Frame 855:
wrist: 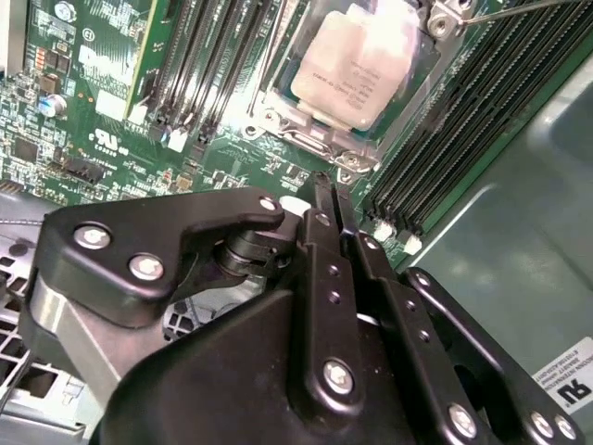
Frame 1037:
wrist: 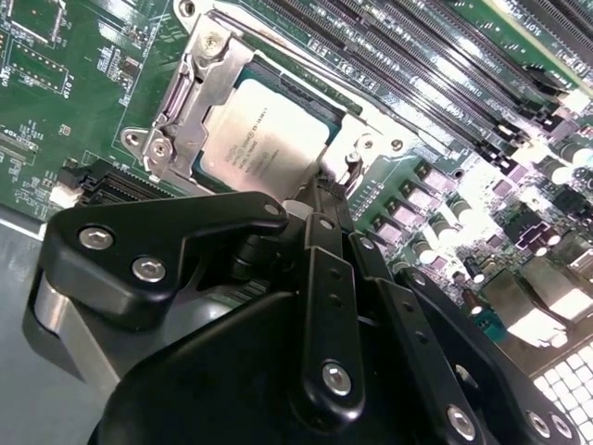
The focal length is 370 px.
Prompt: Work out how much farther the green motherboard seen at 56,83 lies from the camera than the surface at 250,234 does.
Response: 32 mm

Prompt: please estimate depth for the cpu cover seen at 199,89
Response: 135 mm

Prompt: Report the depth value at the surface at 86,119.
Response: 147 mm

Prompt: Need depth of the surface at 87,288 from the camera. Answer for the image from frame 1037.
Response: 70 mm

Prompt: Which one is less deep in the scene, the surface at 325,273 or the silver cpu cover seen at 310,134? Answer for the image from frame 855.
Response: the surface at 325,273

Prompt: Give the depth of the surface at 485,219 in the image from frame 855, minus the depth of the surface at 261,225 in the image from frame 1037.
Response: 76 mm

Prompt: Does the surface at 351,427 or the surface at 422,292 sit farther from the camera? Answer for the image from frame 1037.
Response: the surface at 422,292

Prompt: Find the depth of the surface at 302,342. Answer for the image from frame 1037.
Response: 70 mm

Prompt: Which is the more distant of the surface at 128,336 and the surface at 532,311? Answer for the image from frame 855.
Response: the surface at 532,311

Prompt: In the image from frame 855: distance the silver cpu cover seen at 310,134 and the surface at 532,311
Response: 121 mm

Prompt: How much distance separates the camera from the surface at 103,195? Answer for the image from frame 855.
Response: 208 mm

